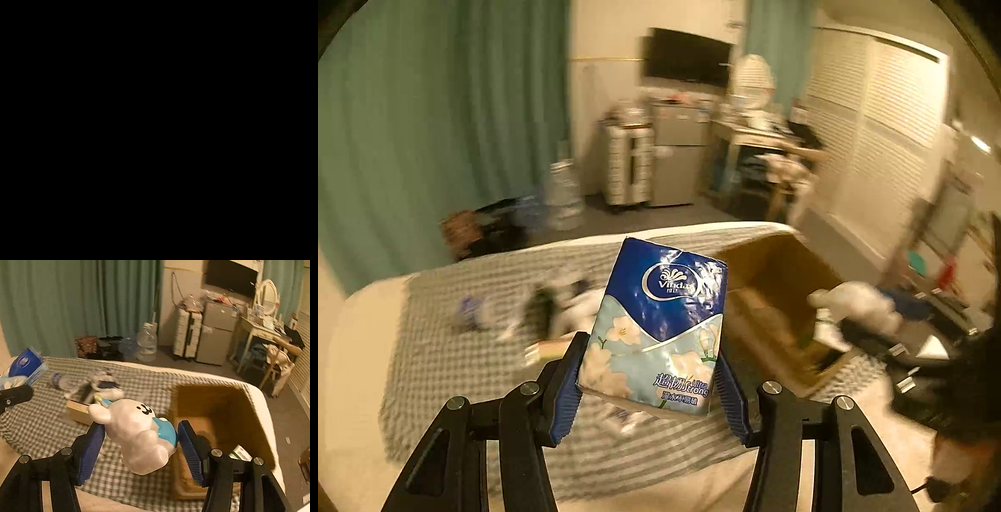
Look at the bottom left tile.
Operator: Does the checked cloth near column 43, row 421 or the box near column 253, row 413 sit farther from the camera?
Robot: I think the checked cloth.
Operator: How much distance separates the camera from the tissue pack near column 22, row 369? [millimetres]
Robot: Around 130 millimetres.
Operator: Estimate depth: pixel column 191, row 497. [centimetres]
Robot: I'd estimate 26.9 centimetres.
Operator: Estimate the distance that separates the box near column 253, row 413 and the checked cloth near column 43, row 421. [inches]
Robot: roughly 26.1 inches
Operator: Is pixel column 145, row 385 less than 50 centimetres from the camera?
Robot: no
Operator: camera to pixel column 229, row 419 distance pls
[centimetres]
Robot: It's roughly 45.3 centimetres from the lens.
